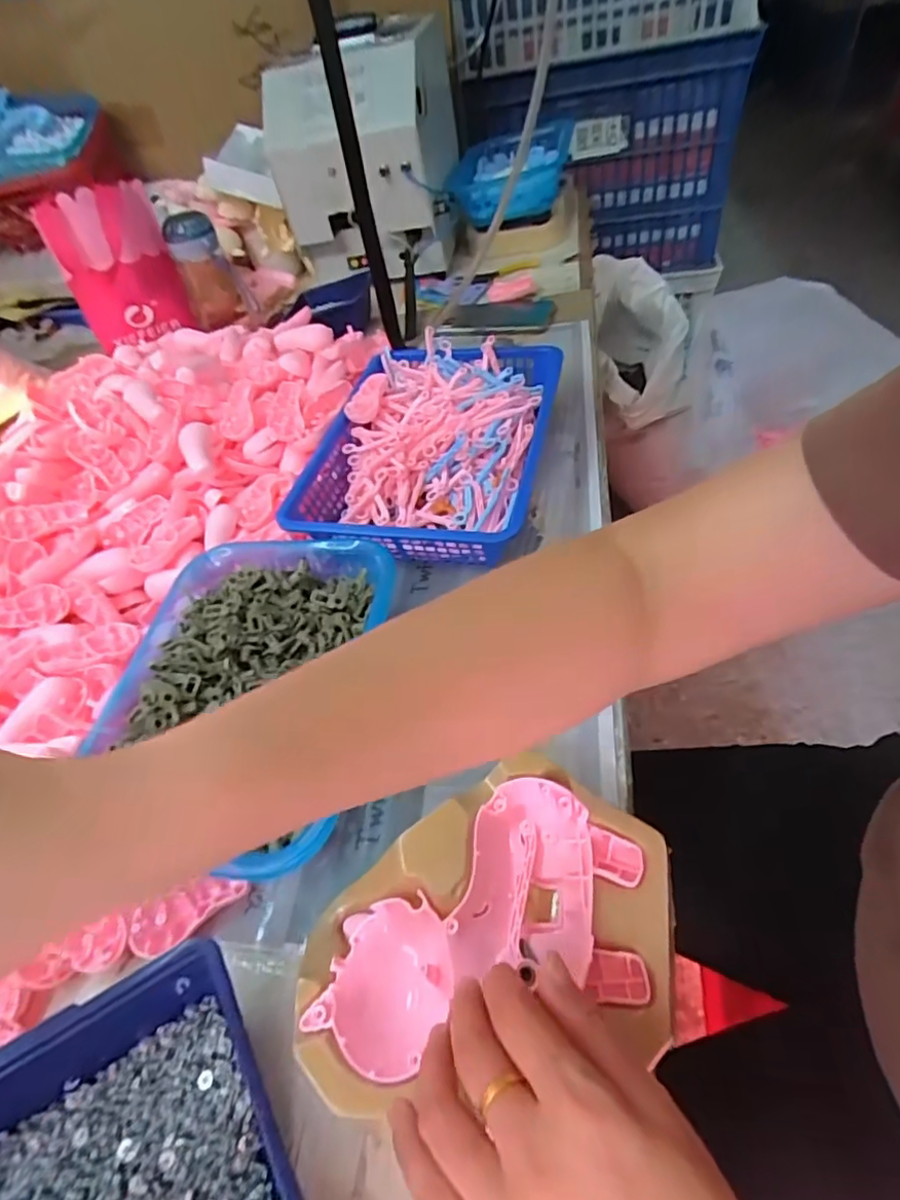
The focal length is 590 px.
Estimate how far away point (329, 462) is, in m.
0.536
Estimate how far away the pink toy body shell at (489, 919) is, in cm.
30.5
